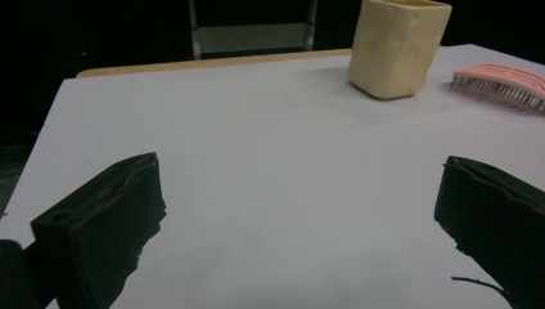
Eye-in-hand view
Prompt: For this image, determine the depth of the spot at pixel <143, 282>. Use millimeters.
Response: Close to 156 mm.

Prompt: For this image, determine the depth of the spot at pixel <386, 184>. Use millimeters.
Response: Close to 232 mm.

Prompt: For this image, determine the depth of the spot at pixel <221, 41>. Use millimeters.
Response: Close to 1713 mm.

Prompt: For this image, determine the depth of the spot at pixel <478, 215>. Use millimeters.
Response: Close to 74 mm.

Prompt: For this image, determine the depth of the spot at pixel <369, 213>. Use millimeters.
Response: Close to 206 mm.

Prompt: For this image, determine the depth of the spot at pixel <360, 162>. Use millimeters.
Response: Close to 255 mm.

